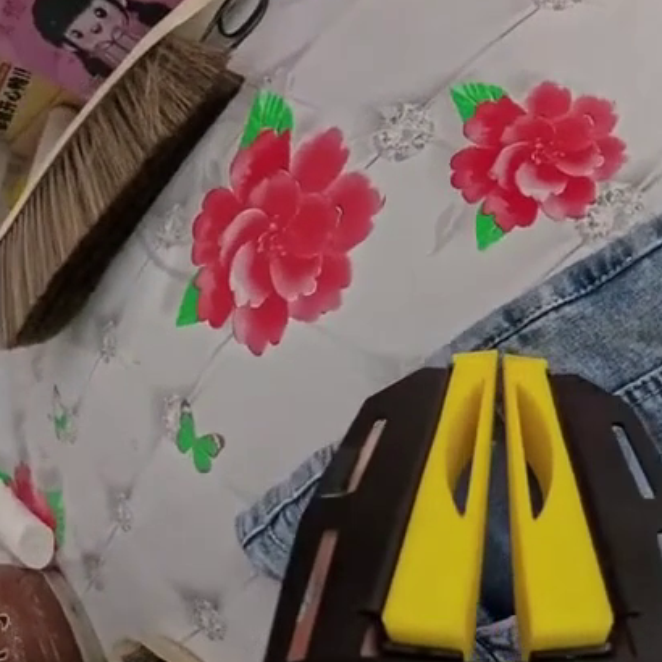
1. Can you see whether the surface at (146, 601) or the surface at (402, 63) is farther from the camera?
surface at (146, 601)
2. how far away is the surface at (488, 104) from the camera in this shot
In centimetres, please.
26
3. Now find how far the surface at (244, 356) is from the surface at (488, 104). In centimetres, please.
25
